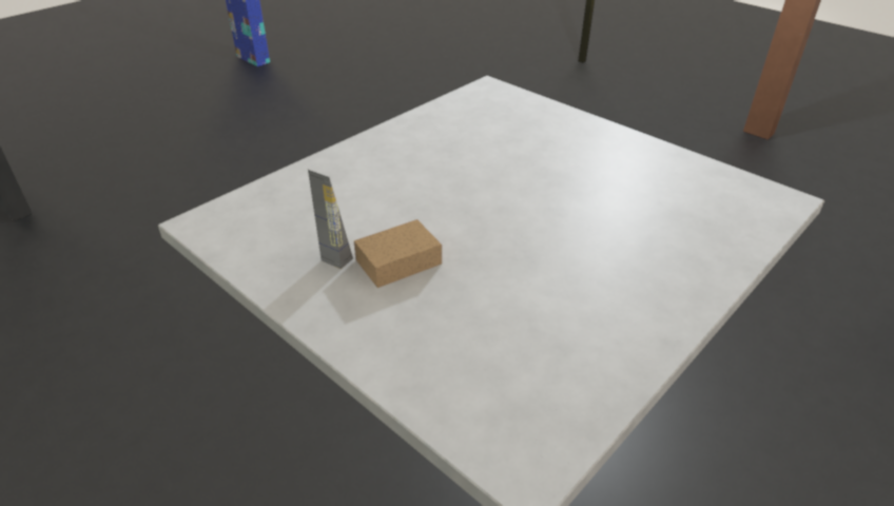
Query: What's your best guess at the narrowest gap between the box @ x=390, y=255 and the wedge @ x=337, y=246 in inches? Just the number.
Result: 0.2
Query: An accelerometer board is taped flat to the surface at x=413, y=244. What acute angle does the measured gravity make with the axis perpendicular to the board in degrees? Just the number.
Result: 0
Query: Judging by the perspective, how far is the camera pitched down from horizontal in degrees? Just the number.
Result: 38
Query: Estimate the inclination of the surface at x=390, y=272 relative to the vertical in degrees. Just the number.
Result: 0
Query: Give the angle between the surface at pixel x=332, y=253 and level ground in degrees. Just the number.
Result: 90
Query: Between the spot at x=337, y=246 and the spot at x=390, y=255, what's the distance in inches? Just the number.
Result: 3.3
